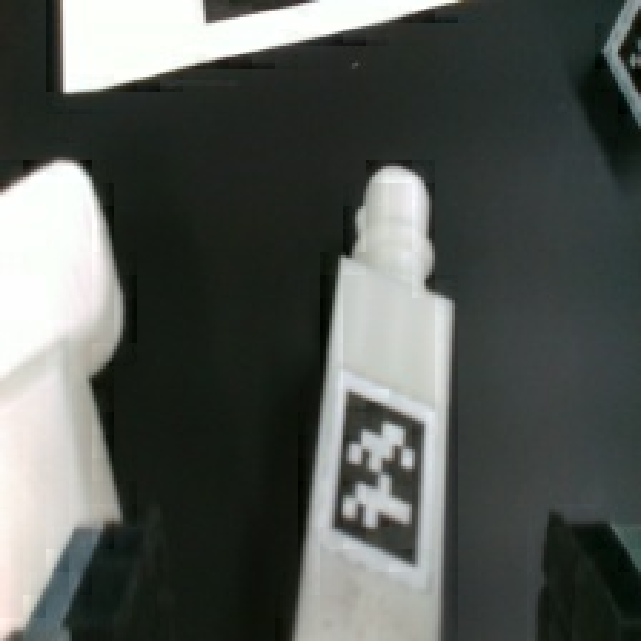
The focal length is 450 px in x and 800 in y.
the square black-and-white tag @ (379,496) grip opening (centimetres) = 2.4
